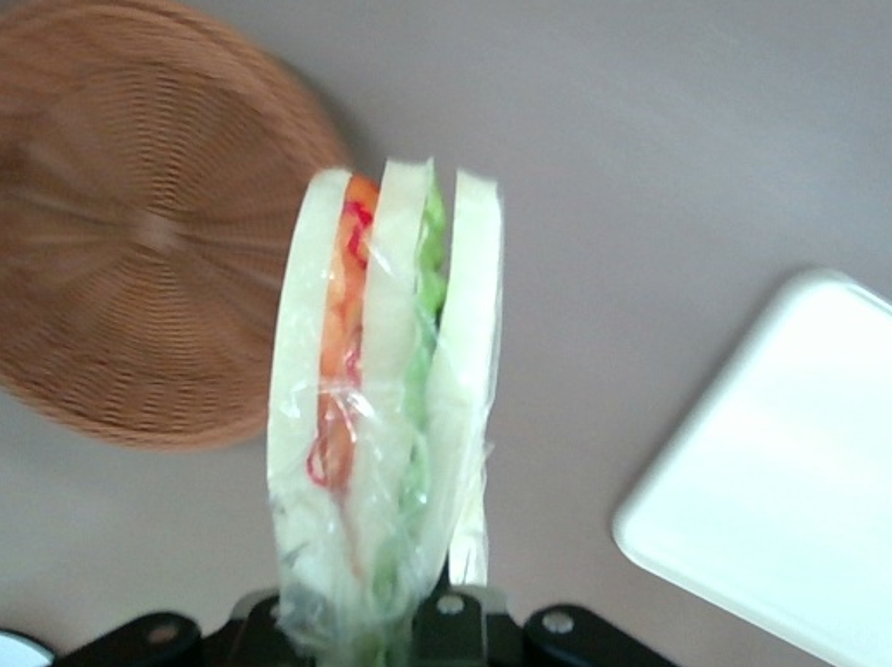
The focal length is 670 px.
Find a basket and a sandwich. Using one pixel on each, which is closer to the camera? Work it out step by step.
Basket: at (106, 214), depth ~ 46.2 cm
Sandwich: at (382, 386), depth ~ 11.9 cm
Comparison: 11.9 < 46.2
Answer: sandwich
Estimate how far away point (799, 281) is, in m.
0.457
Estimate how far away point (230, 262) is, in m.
0.468
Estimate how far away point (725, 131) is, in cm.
43.3
